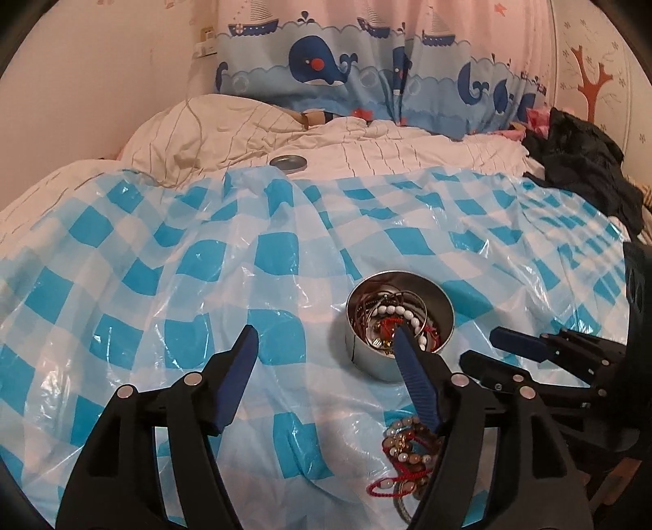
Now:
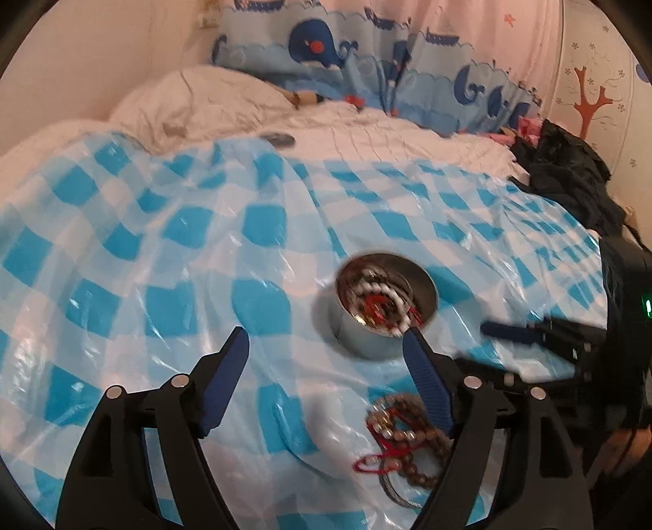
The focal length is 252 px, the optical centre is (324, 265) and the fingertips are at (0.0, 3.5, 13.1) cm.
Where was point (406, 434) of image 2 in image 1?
[422, 456]
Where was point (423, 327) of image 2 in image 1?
[441, 346]
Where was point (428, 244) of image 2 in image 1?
[445, 257]
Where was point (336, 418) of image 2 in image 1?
[351, 442]
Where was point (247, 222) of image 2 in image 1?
[260, 251]
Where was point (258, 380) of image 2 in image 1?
[272, 408]
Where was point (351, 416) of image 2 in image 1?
[367, 440]
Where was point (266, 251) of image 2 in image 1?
[279, 280]
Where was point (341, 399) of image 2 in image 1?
[356, 424]
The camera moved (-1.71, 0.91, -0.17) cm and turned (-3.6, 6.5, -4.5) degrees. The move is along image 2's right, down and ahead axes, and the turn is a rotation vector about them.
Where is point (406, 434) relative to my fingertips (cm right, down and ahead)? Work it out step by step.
Match in image 1: (422, 456)
Lens distortion: too large to triangulate
Depth ≈ 15.1 cm
Right of the camera ≈ 6.2 cm
Down from the camera ≈ 12.7 cm
From the fingertips = (right, down, depth) - fingertips = (6.2, 12.7, 15.1) - (0.0, 3.5, 13.1) = (6.2, 9.2, 2.0) cm
Between the fingers? no
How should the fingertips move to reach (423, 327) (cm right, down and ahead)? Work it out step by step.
Match in image 1: (441, 346)
Lens distortion: too large to triangulate
Depth ≈ 19.5 cm
Right of the camera ≈ 8.3 cm
Down from the camera ≈ 5.3 cm
From the fingertips = (right, down, depth) - fingertips = (8.3, 5.3, 19.5) - (0.0, 3.5, 13.1) = (8.3, 1.8, 6.4) cm
Between the fingers? no
